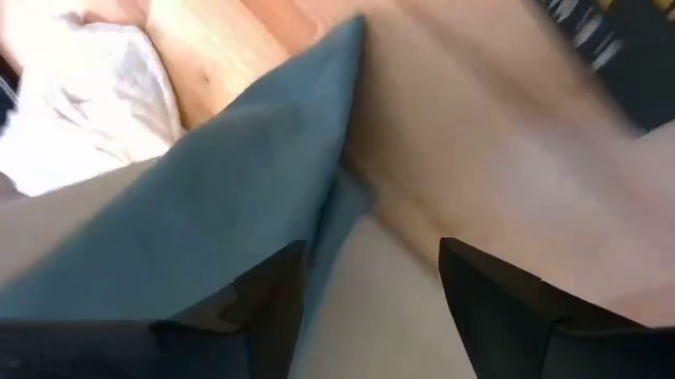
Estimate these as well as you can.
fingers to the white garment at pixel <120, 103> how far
32.3 cm
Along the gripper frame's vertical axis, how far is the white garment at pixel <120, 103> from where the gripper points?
2.6 cm up
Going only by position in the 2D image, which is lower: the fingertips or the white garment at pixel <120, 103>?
the fingertips
